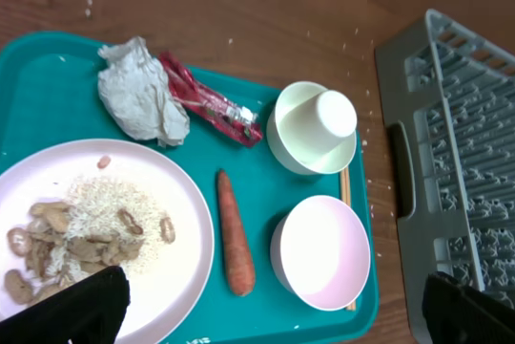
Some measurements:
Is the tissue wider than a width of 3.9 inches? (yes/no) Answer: No
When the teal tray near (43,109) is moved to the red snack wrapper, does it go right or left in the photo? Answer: Right
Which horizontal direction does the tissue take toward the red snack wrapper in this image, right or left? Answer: Right
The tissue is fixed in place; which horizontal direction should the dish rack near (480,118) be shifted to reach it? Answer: Left
